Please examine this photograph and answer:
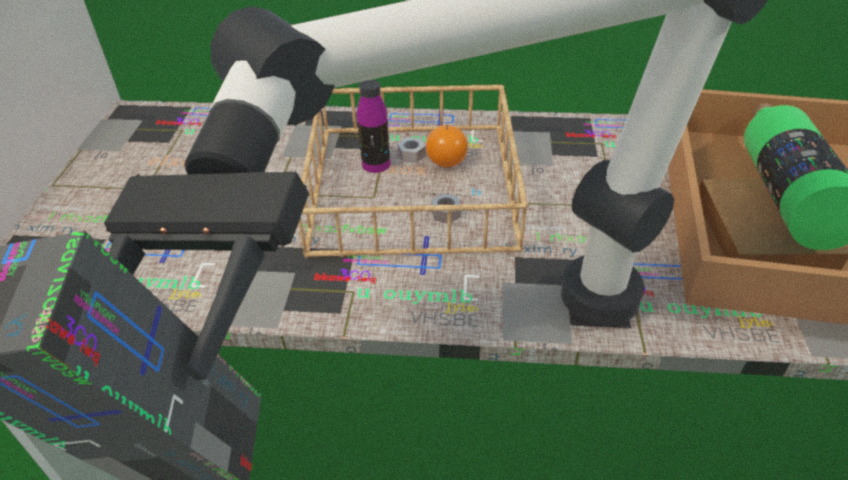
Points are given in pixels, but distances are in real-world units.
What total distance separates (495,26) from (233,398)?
352 mm

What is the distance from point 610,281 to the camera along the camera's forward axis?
754mm

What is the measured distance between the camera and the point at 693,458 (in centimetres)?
150.6

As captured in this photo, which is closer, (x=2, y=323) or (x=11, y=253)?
(x=2, y=323)

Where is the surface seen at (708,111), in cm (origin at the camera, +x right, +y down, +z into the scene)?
(45.5, -20.5, 104.7)

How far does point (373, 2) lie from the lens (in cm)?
342.9

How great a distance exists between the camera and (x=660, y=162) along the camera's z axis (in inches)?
25.83

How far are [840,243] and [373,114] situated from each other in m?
0.62

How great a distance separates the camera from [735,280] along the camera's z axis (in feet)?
2.51

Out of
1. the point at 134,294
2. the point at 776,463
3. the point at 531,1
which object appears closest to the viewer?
the point at 134,294

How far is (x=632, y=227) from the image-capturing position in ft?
2.19

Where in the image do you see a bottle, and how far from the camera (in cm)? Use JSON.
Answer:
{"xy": [800, 175], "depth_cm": 78.5}

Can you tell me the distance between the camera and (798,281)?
747 millimetres

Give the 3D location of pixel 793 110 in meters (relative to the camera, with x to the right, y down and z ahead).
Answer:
(0.515, -0.181, 0.914)

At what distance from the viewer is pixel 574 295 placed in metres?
0.78

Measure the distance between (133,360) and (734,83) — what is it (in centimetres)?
290.4

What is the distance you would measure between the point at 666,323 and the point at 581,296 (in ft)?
0.36
